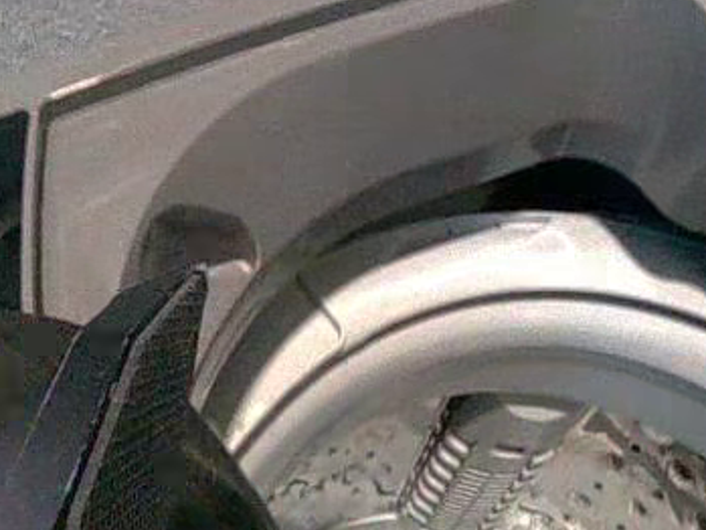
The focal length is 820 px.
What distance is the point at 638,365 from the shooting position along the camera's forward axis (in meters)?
0.38

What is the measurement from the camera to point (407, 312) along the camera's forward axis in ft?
1.09

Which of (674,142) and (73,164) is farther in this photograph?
(674,142)

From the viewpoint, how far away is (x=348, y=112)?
0.24 m

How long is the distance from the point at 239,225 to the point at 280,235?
0.03m

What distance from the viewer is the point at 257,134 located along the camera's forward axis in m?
0.22

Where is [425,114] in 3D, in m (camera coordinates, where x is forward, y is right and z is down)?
(0.264, 0.024, -0.049)

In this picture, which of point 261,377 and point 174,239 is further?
point 261,377

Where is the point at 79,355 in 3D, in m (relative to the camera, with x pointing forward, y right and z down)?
(0.088, -0.028, 0.009)

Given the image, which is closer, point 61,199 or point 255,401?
point 61,199

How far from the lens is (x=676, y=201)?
329 millimetres

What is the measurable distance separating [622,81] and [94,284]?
196 millimetres

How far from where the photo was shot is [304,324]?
31.7 cm

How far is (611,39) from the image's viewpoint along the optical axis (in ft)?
0.90

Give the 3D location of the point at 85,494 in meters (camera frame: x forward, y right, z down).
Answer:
(0.074, -0.023, 0.020)

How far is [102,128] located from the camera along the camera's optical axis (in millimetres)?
206

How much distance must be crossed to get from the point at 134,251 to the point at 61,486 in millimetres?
134

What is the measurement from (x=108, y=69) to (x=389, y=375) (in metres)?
0.18

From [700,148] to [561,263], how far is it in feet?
0.25

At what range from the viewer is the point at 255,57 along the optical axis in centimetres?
21.9
